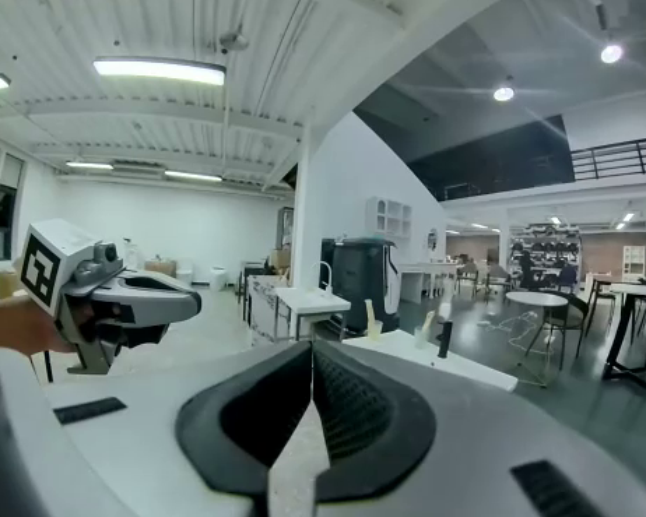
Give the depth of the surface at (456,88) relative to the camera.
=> 15.6 ft
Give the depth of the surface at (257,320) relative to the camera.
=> 8.1 ft
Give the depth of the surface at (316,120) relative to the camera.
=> 7.1 ft
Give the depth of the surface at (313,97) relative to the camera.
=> 6.4 ft
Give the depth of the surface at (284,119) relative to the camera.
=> 8.0 ft
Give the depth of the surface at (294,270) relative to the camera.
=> 8.0 ft
